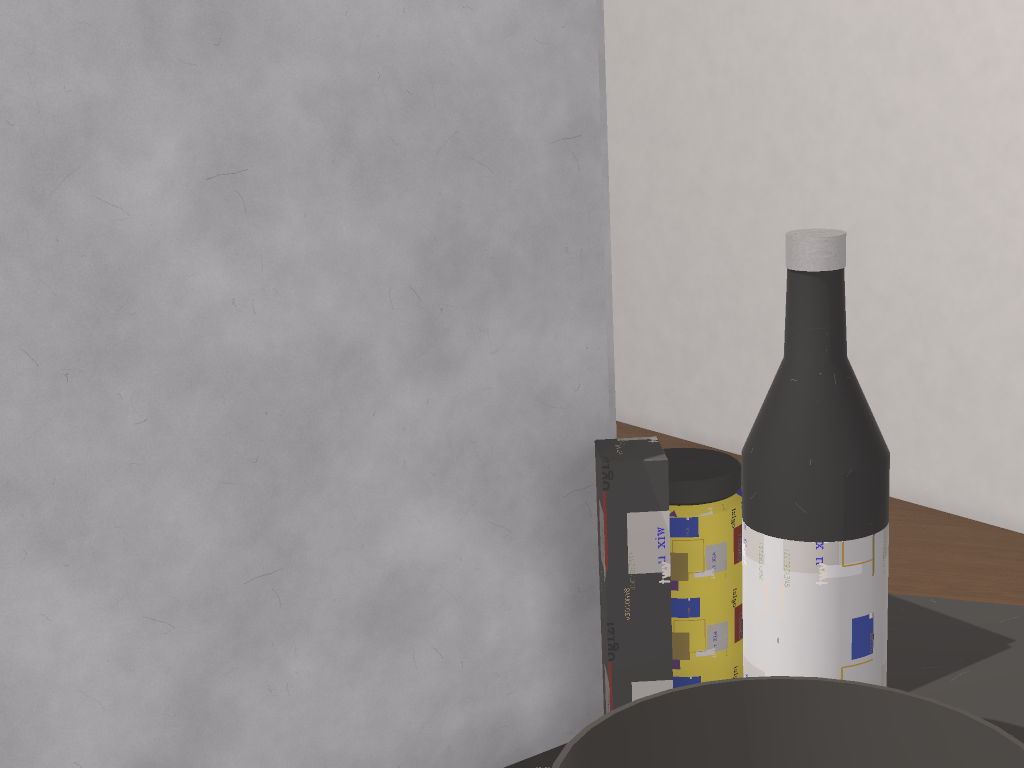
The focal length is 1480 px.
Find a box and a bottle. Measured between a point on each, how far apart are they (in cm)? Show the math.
Box: pixel (634, 568), depth ≈ 80.6 cm
Bottle: pixel (815, 493), depth ≈ 73.8 cm
Offset in the image plane ≈ 9.6 cm
Depth offset = 80.6 - 73.8 = 6.8 cm
Distance = √(offset in the image plane² + depth offset²) = √(9.6² + 6.8²) = 11.8 cm
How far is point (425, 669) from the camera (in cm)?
79.7
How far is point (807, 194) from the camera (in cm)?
378.8
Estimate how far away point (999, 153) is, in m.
3.316
